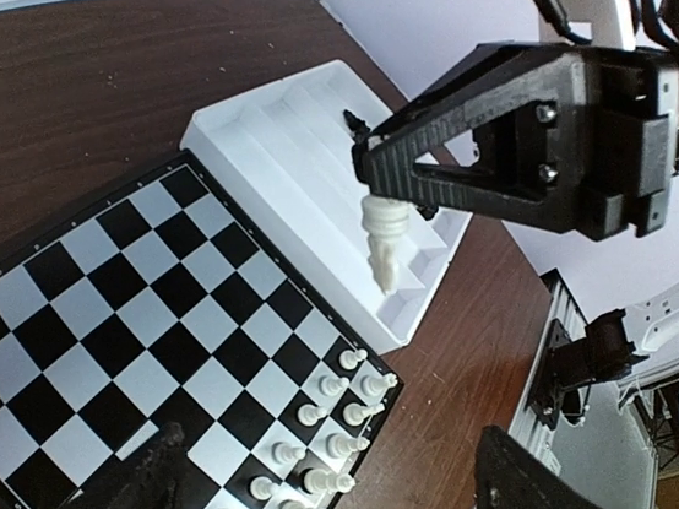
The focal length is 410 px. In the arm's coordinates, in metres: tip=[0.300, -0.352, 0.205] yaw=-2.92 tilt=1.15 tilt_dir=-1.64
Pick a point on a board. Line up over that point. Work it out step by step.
Board: pixel (152, 310)
Going straight down, the gripper lands at: (169, 468)
Error right in the image ≈ -0.031 m
Error up in the image ≈ 0.099 m
Image right, in the arm's axes = (cos(yaw), sin(yaw)) = (cos(-2.92), sin(-2.92)) = (-0.976, -0.220)
Image up, in the arm's axes = (-sin(yaw), cos(yaw)) = (0.220, -0.976)
Move = error right × image right + error up × image up = -0.031 × (-0.976, -0.220) + 0.099 × (0.220, -0.976) = (0.052, -0.090) m
New position = tip + move = (0.300, -0.352) + (0.052, -0.090) = (0.352, -0.442) m
Length of the move = √(0.052² + (-0.090)²) = 0.104 m
Lined up already (within 0.02 m)? 0.104 ≥ 0.02, so no
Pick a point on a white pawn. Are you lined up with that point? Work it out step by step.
White pawn: pixel (351, 358)
Going straight down, the gripper lands at: (169, 468)
Error right in the image ≈ 0.128 m
Error up in the image ≈ 0.101 m
Image right, in the arm's axes = (cos(yaw), sin(yaw)) = (cos(-2.92), sin(-2.92)) = (-0.976, -0.220)
Image up, in the arm's axes = (-sin(yaw), cos(yaw)) = (0.220, -0.976)
Move = error right × image right + error up × image up = 0.128 × (-0.976, -0.220) + 0.101 × (0.220, -0.976) = (-0.103, -0.127) m
New position = tip + move = (0.300, -0.352) + (-0.103, -0.127) = (0.197, -0.479) m
Length of the move = √((-0.103)² + (-0.127)²) = 0.164 m
Lined up (within 0.02 m)? 0.164 ≥ 0.02, so no
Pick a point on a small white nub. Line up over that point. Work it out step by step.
Small white nub: pixel (373, 386)
Going straight down, the gripper lands at: (169, 468)
Error right in the image ≈ 0.149 m
Error up in the image ≈ 0.080 m
Image right, in the arm's axes = (cos(yaw), sin(yaw)) = (cos(-2.92), sin(-2.92)) = (-0.976, -0.220)
Image up, in the arm's axes = (-sin(yaw), cos(yaw)) = (0.220, -0.976)
Move = error right × image right + error up × image up = 0.149 × (-0.976, -0.220) + 0.080 × (0.220, -0.976) = (-0.128, -0.111) m
New position = tip + move = (0.300, -0.352) + (-0.128, -0.111) = (0.172, -0.463) m
Length of the move = √((-0.128)² + (-0.111)²) = 0.169 m
Lined up already (within 0.02 m)? 0.169 ≥ 0.02, so no
